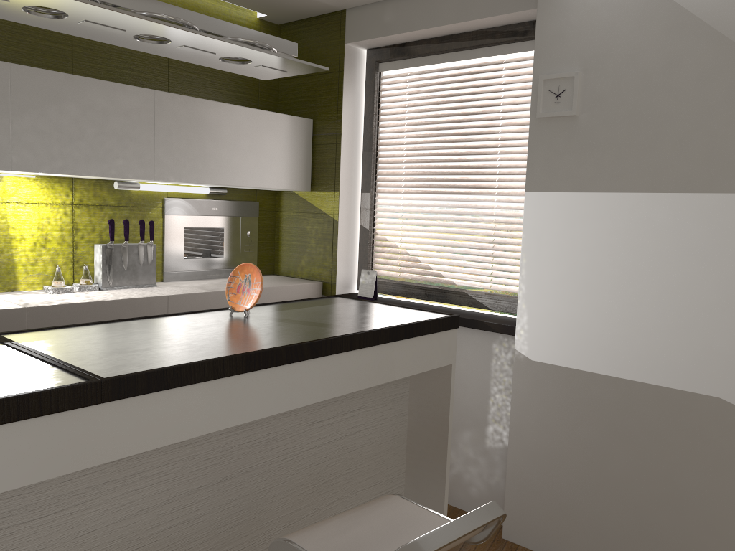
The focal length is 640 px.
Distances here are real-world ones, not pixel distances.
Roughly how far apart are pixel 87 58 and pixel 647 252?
2.73m

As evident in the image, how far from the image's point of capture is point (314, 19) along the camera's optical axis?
3818 millimetres

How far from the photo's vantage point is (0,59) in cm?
283

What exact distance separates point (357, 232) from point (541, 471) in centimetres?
177

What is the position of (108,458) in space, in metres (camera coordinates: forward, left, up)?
(1.45, 0.59, -0.42)

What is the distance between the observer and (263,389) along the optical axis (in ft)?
5.85

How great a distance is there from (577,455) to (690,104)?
1.51m

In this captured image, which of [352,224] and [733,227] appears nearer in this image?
[733,227]

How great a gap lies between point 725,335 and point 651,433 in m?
0.50

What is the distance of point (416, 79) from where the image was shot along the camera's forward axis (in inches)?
141

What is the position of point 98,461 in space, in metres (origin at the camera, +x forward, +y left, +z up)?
(1.43, 0.60, -0.42)

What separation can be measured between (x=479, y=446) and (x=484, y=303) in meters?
0.73

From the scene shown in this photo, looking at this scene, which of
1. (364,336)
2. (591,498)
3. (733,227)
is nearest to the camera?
(364,336)

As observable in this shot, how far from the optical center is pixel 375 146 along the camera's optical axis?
3.81m

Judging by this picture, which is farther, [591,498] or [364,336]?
[591,498]

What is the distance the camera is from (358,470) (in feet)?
8.11

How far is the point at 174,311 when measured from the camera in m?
3.10

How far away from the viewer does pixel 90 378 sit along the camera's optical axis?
142cm

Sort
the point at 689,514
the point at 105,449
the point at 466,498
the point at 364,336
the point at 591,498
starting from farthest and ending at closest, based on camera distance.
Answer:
the point at 466,498
the point at 591,498
the point at 689,514
the point at 364,336
the point at 105,449

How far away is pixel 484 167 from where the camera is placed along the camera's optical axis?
3.33m

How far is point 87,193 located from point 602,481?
277cm

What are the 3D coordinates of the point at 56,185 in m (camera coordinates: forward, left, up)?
(3.06, 1.50, 0.43)

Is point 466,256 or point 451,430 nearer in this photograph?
point 451,430
